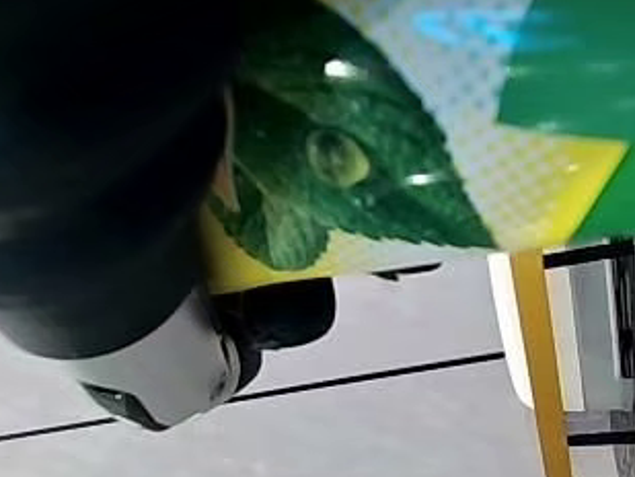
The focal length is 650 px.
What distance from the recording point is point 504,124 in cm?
7.0

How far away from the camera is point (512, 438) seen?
51.1 centimetres

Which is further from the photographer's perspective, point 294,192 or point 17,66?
point 294,192

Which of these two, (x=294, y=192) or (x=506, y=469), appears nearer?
(x=294, y=192)

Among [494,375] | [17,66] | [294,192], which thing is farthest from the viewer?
[494,375]

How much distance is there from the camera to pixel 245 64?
7.9 cm

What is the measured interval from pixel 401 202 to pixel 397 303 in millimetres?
399

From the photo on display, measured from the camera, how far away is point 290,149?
3.18 inches

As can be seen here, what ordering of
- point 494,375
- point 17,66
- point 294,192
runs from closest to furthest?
point 17,66 < point 294,192 < point 494,375

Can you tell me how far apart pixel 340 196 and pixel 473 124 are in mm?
18

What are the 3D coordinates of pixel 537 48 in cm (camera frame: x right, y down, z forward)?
(2.2, -1.8, 6.7)

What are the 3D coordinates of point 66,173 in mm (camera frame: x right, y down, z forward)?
(-25, -6, 66)

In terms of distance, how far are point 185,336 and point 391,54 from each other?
1.77 inches

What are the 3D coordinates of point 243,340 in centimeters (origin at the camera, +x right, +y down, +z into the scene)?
(-1.2, 1.6, 10.2)

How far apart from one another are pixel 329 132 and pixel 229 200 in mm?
17

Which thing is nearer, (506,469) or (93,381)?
(93,381)

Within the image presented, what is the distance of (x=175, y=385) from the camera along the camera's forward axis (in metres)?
0.091

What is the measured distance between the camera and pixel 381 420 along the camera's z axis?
1.711ft

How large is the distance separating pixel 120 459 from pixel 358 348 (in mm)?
280

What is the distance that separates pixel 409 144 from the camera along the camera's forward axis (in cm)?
7.5

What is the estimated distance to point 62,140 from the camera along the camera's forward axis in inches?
2.53

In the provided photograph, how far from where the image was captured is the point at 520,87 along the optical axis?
0.223 feet

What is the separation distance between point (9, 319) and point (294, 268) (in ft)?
0.118
